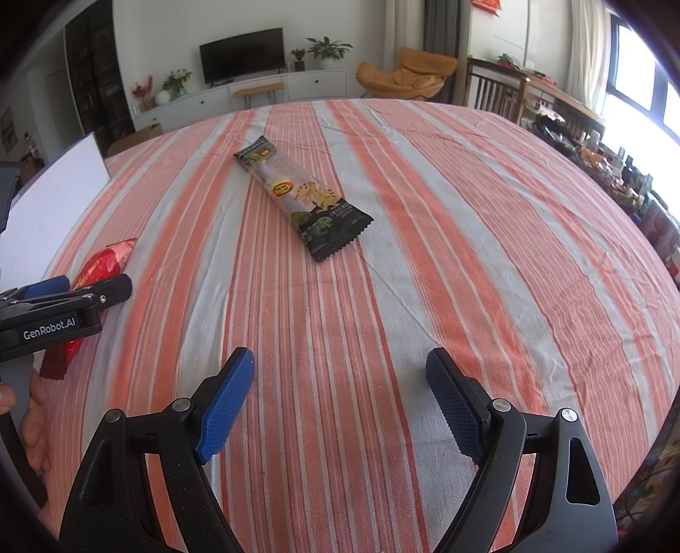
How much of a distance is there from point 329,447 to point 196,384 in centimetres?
7.1

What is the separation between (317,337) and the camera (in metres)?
0.127

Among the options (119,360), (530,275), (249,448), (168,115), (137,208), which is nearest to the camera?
(249,448)

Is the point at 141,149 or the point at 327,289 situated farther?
the point at 141,149

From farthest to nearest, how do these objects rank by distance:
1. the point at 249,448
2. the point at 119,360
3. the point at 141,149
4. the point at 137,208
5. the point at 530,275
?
the point at 141,149 > the point at 137,208 > the point at 530,275 > the point at 119,360 > the point at 249,448

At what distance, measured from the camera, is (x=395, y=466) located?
0.285 ft

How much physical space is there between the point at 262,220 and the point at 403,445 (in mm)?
173

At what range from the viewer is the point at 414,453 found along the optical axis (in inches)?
3.54

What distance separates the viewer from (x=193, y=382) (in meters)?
0.110

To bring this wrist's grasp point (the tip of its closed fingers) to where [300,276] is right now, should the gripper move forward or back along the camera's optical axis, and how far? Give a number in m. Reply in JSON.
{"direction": "forward", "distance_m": 0.023}

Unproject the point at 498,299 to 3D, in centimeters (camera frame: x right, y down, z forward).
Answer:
(9.9, 1.0, 13.8)

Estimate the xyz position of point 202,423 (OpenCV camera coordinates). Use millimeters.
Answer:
(-39, 42, 62)

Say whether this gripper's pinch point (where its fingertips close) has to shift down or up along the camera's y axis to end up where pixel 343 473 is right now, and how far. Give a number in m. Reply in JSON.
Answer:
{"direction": "down", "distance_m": 0.041}

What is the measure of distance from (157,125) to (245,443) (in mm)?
3011

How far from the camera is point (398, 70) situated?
5.410 ft

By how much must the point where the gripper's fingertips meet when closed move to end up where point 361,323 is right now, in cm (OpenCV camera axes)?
(1.2, -1.5, 0.2)

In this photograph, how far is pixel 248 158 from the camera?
238mm

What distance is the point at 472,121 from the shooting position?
0.403 m

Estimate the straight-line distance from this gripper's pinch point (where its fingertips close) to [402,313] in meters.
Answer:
0.039

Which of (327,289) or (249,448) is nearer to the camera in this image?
(249,448)

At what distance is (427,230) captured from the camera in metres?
0.177

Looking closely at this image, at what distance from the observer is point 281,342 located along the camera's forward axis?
0.126m

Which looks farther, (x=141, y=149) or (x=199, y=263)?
(x=141, y=149)

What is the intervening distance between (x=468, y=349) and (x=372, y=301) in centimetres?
5.8

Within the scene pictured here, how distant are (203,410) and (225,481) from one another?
4.9 cm

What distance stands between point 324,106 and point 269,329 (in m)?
0.464

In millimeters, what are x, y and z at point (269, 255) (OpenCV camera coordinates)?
(-43, -17, 164)
